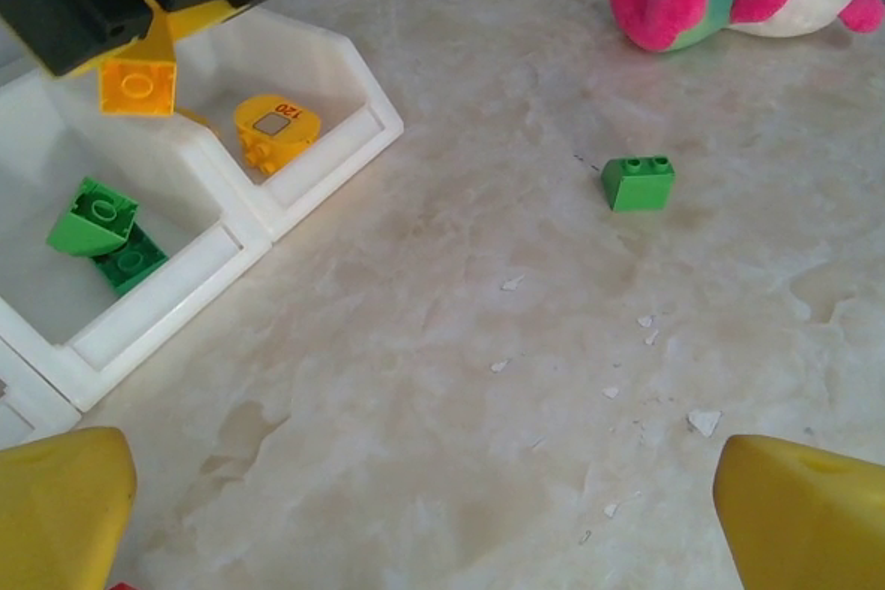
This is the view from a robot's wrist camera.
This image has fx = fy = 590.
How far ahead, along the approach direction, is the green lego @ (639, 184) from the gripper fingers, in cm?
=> about 25.7 cm
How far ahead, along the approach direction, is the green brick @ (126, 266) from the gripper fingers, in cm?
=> about 21.4 cm
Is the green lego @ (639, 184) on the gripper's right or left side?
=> right
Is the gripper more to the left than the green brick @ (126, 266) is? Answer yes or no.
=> no
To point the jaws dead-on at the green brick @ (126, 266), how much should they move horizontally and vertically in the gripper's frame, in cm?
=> 16.3 cm to the left, then 7.8 cm down
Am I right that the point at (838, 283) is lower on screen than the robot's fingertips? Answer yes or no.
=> no
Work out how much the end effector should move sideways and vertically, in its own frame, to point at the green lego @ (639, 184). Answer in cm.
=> 12.7 cm to the right, then 4.5 cm down
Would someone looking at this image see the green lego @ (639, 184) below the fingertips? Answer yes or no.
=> no
